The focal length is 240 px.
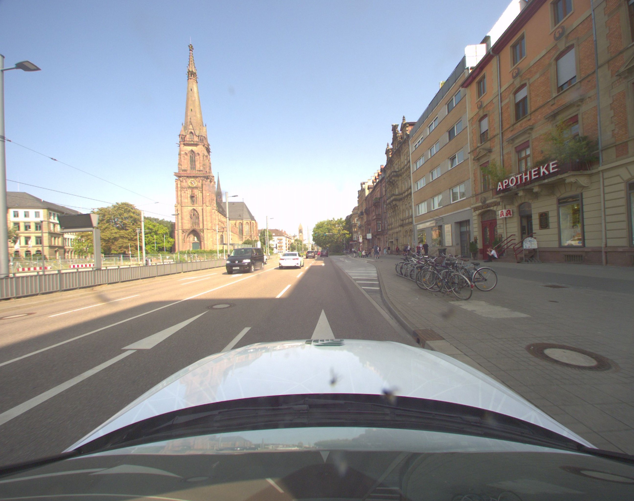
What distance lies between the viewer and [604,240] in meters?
11.0

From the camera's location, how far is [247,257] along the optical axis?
17.7 m

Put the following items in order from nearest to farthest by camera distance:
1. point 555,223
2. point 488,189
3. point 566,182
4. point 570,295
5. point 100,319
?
point 100,319 < point 570,295 < point 566,182 < point 555,223 < point 488,189

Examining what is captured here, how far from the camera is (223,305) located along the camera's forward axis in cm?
669

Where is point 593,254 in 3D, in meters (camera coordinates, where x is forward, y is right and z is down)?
(11.59, 13.28, 0.27)

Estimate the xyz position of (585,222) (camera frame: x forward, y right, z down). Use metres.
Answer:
(11.89, 13.22, -1.34)

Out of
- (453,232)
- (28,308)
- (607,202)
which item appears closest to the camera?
(28,308)

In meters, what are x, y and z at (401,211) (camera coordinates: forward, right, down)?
(38.84, 13.12, -6.13)

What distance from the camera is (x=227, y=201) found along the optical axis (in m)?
28.5

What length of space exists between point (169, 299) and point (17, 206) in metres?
115

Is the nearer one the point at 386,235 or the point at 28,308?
the point at 28,308

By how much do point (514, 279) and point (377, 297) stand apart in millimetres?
6341

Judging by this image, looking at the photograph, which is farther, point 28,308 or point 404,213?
point 404,213

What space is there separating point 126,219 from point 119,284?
78.3m

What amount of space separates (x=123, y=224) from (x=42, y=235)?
3251 cm

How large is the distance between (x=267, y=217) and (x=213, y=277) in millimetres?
34055

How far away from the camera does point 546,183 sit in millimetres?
13224

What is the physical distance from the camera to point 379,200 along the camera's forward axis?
171 ft

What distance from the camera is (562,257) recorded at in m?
13.2

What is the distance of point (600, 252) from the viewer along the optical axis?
1132 cm

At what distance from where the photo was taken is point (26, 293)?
891 cm

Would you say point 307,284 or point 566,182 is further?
point 566,182

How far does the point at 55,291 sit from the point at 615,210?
81.3 feet
